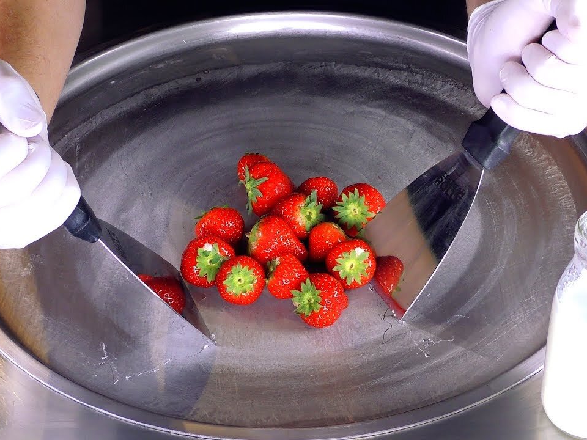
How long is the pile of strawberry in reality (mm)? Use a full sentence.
The length of the pile of strawberry is about 162 millimeters.
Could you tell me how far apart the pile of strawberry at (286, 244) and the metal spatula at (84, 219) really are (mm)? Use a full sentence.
Taking depth into account, the pile of strawberry at (286, 244) and the metal spatula at (84, 219) are 129 millimeters apart.
